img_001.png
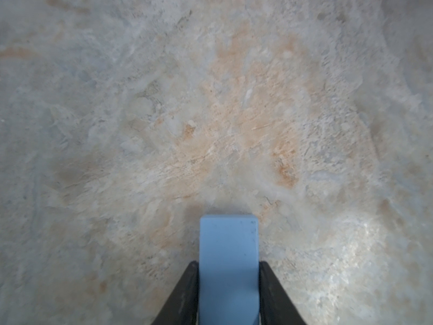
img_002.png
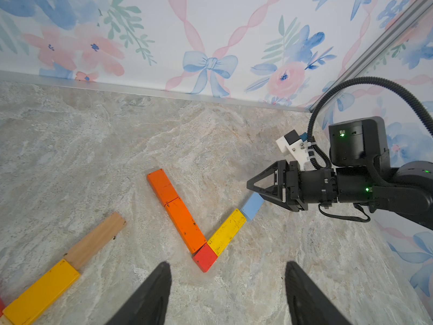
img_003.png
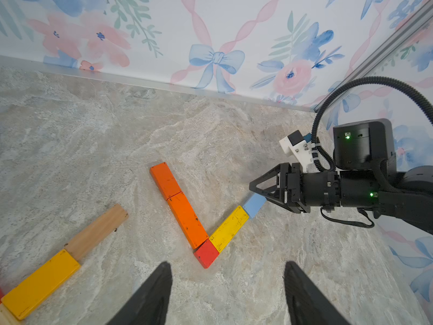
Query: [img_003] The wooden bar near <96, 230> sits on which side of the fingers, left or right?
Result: Should be left.
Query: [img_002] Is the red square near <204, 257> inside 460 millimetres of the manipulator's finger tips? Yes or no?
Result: Yes
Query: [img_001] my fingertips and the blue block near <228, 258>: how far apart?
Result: The blue block near <228, 258> is 13 millimetres away.
